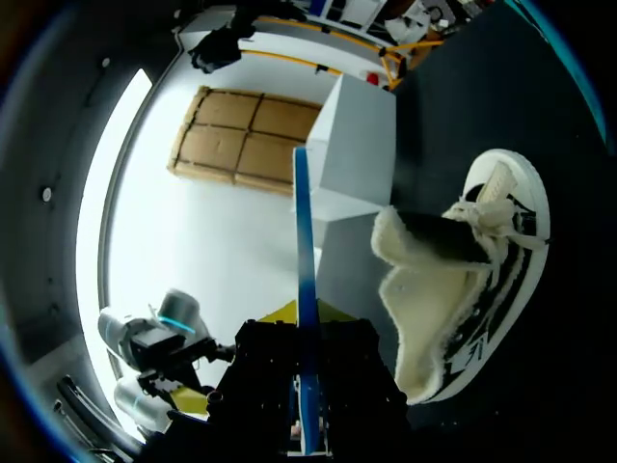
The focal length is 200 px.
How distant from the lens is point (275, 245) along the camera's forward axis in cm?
151.0

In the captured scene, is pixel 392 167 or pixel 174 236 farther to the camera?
pixel 174 236

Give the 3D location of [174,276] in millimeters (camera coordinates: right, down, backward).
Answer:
(-1072, 375, -1346)

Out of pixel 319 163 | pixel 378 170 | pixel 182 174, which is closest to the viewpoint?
pixel 378 170

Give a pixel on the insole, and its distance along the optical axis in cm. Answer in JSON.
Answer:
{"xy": [306, 251], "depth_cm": 10.1}

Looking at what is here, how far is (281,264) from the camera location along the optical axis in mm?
1518

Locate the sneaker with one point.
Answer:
(482,271)

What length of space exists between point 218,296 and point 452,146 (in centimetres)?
163.1

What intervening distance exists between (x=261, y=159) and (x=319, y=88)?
93.9 centimetres

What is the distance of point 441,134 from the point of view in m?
0.241

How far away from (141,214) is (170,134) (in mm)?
739

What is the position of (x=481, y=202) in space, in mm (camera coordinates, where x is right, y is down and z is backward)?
(117, -18, -101)

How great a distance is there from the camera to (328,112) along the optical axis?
1.741 feet

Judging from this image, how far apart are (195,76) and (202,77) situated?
0.352 ft

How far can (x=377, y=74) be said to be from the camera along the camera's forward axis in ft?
5.277

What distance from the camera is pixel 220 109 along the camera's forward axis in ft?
4.358

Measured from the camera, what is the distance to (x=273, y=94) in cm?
141.2

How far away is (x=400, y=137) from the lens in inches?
14.04

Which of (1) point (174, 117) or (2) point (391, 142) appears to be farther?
(1) point (174, 117)
